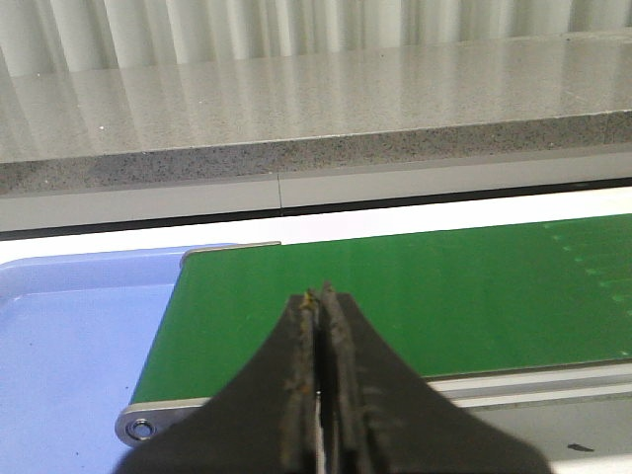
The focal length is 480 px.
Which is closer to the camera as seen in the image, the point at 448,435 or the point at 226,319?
the point at 448,435

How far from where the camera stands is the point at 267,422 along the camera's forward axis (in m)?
0.066

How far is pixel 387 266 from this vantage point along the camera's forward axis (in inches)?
13.54

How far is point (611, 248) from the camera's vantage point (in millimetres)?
342

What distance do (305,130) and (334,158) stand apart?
48mm

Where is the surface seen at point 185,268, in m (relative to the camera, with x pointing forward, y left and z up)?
(0.363, 0.098, -0.040)

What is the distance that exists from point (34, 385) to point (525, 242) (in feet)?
1.235

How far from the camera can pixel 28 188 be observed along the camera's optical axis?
0.550 m

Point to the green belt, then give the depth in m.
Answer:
(415, 297), 0.310 m

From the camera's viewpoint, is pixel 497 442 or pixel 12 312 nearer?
pixel 497 442

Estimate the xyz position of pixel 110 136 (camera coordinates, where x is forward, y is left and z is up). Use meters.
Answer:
(0.593, 0.251, 0.095)

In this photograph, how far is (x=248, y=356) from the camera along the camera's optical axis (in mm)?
276

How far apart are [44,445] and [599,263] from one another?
0.382 metres

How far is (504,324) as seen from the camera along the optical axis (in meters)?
0.282

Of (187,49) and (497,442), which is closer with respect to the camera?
(497,442)

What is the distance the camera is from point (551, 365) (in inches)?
9.92

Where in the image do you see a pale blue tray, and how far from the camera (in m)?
[69,346], 0.395 m

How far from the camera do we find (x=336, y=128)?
0.560 meters
